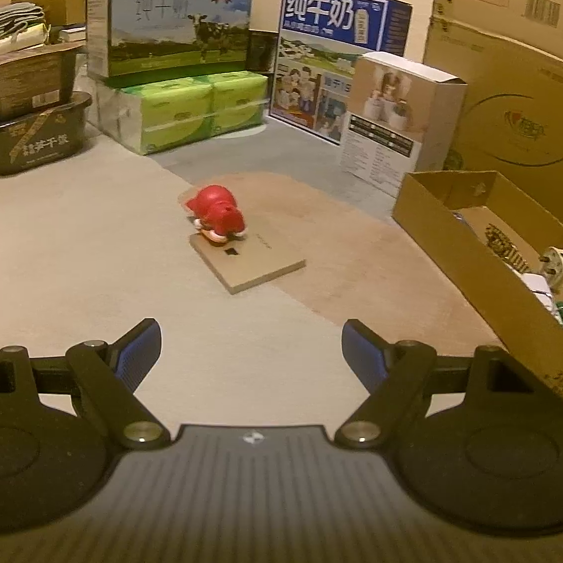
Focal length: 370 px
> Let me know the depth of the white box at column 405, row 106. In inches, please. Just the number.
17.4
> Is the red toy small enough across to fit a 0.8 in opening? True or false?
false
